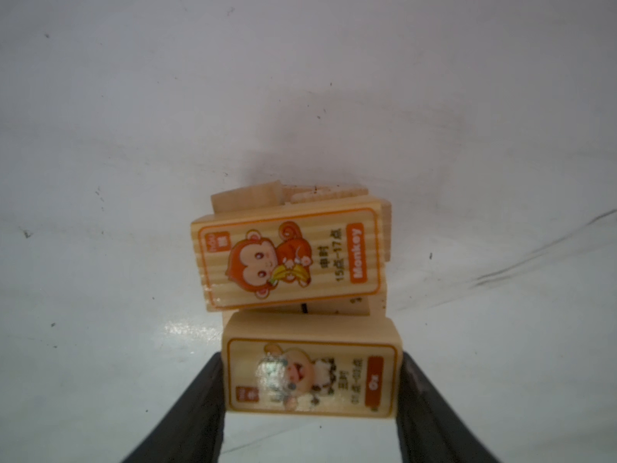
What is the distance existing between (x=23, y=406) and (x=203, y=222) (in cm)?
20.7

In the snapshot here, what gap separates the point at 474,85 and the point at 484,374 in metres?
0.152

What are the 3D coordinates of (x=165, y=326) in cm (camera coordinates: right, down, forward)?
(-8.5, 5.3, 15.7)

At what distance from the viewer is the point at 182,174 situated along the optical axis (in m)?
0.136

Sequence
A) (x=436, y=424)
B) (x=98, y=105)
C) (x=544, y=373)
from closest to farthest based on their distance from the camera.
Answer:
(x=436, y=424) < (x=98, y=105) < (x=544, y=373)

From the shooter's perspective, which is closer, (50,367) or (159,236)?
(159,236)

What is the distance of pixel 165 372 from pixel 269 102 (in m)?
0.162

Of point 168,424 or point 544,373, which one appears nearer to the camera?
point 168,424

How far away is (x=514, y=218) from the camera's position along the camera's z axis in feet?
0.449

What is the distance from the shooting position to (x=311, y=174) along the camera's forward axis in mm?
134

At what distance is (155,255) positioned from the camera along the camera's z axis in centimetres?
14.7

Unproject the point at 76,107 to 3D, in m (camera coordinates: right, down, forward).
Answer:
(-0.118, -0.059, 0.129)

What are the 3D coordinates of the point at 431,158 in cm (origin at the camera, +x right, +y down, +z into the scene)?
(6.3, -3.5, 13.1)

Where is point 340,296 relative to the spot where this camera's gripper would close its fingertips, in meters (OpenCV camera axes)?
(0.011, -0.026, -0.011)

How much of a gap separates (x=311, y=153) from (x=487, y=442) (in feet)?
0.657

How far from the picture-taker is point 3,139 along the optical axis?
0.133 metres

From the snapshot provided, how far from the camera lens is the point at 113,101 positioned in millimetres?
128

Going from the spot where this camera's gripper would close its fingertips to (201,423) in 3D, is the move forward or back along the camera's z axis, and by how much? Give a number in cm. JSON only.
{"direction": "back", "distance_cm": 2.2}

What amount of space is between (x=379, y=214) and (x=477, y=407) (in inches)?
6.26

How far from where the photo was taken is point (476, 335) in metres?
0.153

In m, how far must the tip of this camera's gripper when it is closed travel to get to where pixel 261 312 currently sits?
0.024

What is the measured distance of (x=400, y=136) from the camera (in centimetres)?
12.8

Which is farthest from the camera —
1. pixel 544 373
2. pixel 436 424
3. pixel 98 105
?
pixel 544 373

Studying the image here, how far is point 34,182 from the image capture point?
13.8cm

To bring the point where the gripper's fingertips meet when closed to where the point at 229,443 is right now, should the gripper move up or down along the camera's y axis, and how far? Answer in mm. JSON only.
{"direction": "down", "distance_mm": 83}

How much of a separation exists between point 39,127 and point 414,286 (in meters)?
0.214

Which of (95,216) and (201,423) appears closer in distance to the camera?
(201,423)
